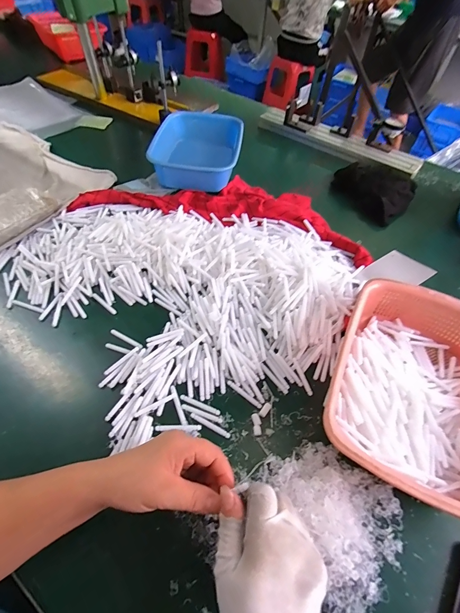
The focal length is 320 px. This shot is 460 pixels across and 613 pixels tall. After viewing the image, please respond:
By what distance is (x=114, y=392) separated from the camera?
17.22 inches

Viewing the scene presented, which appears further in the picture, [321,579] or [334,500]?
[334,500]

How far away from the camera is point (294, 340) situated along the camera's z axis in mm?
489

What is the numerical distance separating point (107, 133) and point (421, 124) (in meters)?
2.053

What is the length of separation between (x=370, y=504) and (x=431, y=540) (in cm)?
7.2

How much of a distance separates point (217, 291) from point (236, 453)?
0.256 m

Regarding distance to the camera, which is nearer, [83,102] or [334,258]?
[334,258]

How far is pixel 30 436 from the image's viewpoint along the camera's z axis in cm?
39.3

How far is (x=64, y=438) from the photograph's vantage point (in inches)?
15.46

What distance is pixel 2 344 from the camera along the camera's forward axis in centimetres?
46.9

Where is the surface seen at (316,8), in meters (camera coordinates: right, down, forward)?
(0.563, -1.928, 2.044)

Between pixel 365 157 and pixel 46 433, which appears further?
pixel 365 157

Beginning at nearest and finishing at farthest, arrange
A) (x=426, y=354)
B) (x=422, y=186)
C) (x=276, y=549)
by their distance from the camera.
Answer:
(x=276, y=549), (x=426, y=354), (x=422, y=186)

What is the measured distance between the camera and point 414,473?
1.165 ft

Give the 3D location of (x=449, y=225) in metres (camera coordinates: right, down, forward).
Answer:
(0.512, -0.189, 0.736)

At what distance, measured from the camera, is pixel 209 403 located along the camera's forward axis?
1.432 feet

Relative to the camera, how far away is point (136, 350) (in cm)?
47.1

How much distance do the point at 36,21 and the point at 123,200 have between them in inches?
43.59

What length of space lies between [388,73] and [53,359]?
2275mm

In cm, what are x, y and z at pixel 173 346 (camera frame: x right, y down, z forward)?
(-8.6, 6.0, 47.7)

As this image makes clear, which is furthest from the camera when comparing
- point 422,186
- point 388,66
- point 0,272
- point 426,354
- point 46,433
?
point 388,66

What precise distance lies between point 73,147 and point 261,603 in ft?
3.634

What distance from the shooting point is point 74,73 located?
3.519 feet
